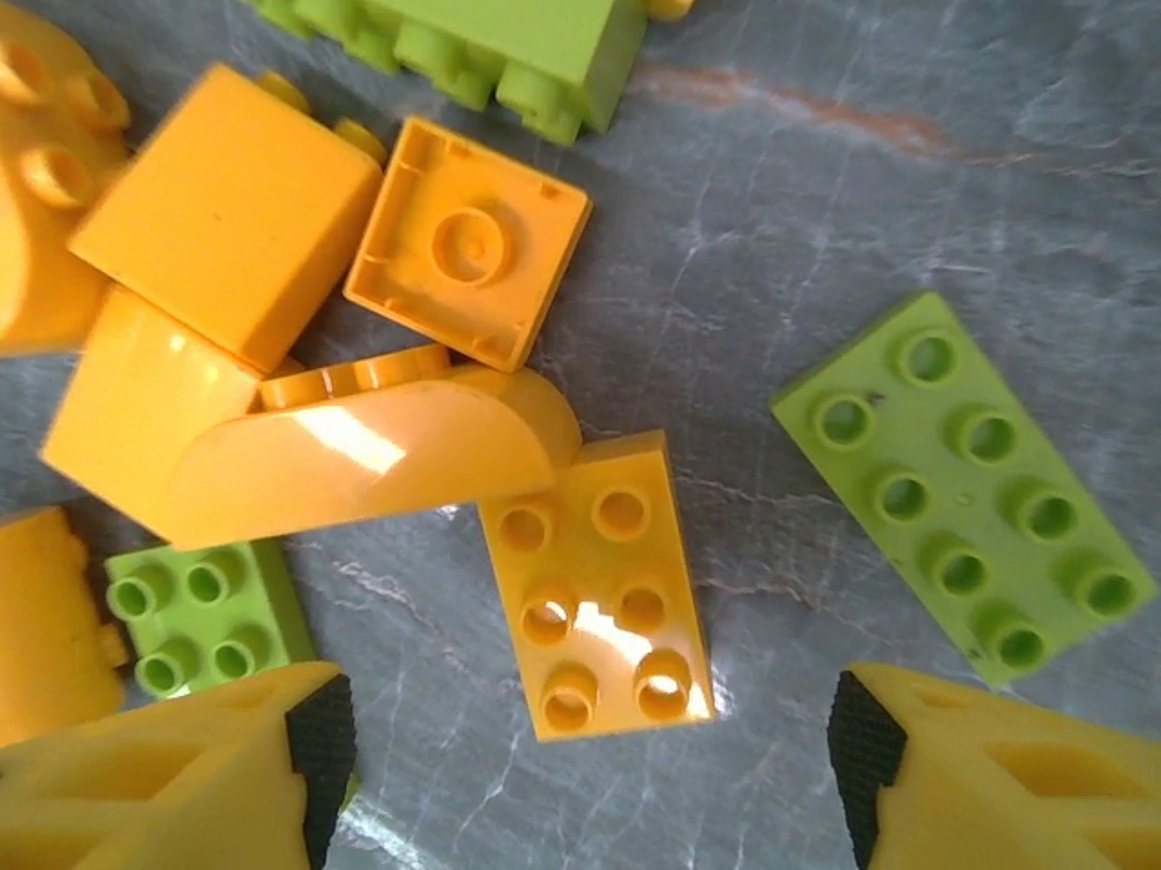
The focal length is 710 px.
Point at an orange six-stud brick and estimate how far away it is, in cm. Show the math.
Location: (594, 591)
Opposite edges: (505, 610), (689, 574)
Apparent size = sqrt((689 - 505)^2 + (610 - 574)^2) = 187 px
Physical size ≈ 3.2 cm
Depth = focal length * physical size / apparent size = 710 * 3.2 / 187 = 12.1 cm
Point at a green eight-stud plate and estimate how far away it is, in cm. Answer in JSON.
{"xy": [962, 479], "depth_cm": 11.6}
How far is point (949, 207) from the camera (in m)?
0.117
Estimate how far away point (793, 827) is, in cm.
14.2
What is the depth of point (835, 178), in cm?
11.9
